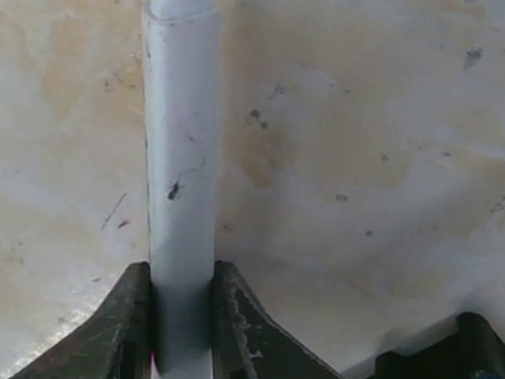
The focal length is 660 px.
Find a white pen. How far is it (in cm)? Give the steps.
Location: (181, 19)
Opposite edges: (146, 143), (218, 143)
Span in pixels = 218 - 146 = 72 px
Actual span ≈ 1.2 cm
Depth = focal length * actual span / span in pixels = 660 * 1.2 / 72 = 11.0 cm
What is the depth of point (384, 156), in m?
0.13
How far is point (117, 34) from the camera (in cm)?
13.0
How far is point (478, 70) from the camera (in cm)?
11.8
